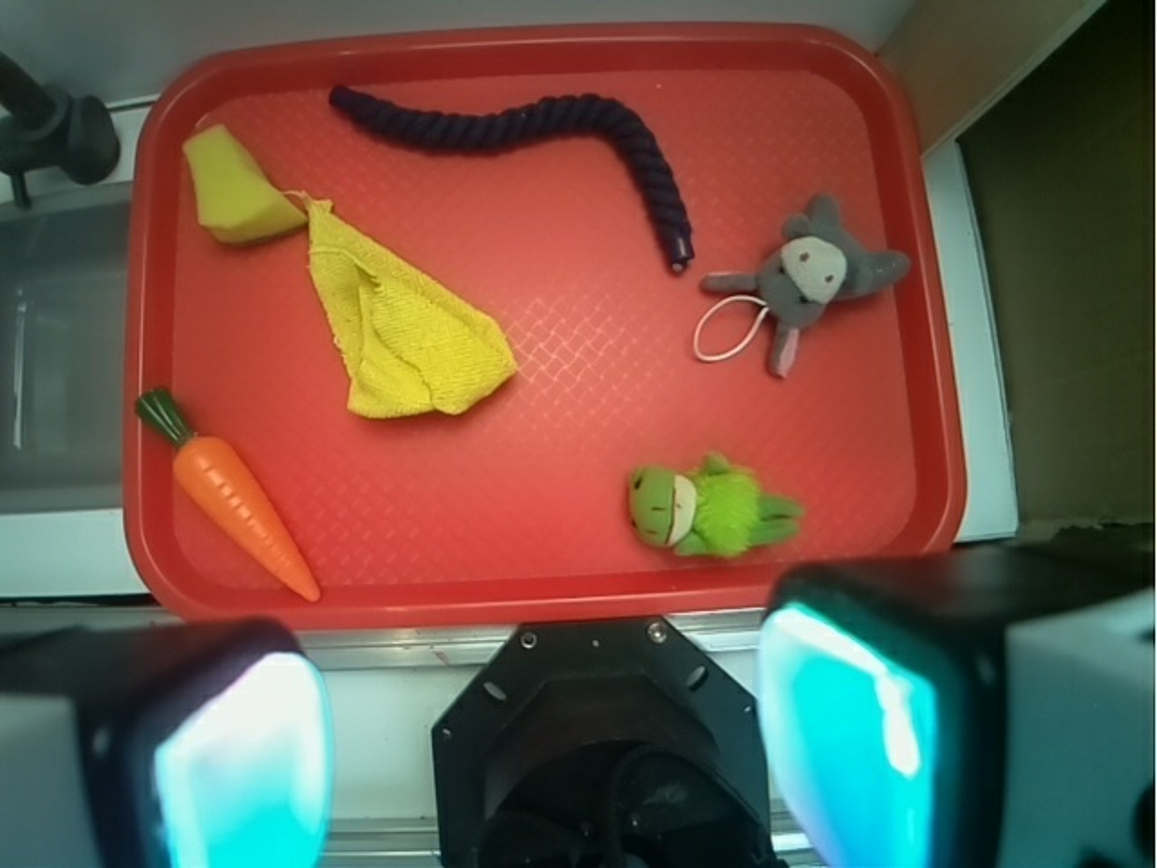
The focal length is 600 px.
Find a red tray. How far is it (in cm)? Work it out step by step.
Location: (543, 543)
Opposite edges: (126, 346), (942, 301)
Size in pixels = sqrt((942 - 126)^2 + (346 - 301)^2) = 817 px
True size: about 41.7 cm
Distance from the camera = focal length * true size / size in pixels = 600 * 41.7 / 817 = 30.6 cm
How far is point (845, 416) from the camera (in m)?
0.305
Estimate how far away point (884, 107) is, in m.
0.307
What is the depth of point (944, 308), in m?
0.296
